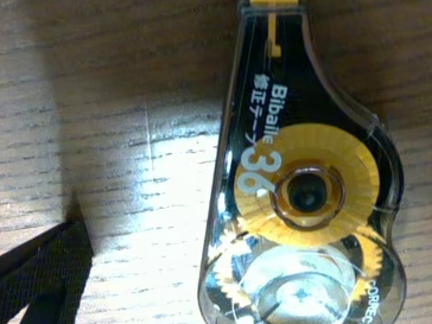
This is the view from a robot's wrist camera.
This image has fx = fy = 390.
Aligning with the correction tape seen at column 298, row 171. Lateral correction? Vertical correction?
Right 0.007 metres / up 0.032 metres.

